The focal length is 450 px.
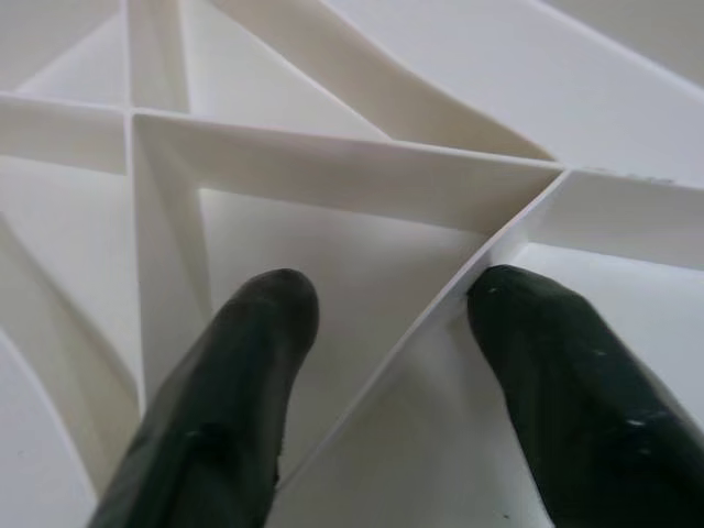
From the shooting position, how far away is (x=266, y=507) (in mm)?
68

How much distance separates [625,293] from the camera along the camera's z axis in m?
0.112

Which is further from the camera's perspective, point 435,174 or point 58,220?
point 58,220

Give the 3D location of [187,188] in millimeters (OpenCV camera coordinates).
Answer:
(-49, -22, 125)

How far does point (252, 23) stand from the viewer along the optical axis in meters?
0.148

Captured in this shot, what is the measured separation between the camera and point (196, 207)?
0.127 meters

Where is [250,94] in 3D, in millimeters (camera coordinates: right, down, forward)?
(-36, -55, 142)

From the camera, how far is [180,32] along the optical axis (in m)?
0.154

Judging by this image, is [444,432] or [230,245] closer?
[444,432]

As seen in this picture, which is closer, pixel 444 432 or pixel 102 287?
pixel 444 432

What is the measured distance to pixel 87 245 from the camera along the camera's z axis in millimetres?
127

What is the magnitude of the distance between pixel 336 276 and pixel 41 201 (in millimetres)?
95

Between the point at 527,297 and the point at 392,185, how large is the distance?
4.4 cm

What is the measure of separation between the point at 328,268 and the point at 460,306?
1.44 inches

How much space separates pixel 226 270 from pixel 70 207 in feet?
0.178

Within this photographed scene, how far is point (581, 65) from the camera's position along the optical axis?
134mm

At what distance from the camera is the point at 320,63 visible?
0.447ft

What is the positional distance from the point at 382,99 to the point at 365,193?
3.2 cm

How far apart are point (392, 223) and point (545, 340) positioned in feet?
0.195

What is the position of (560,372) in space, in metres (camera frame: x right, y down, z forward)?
(0.028, 0.015, 0.063)

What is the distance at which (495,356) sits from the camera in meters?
0.086
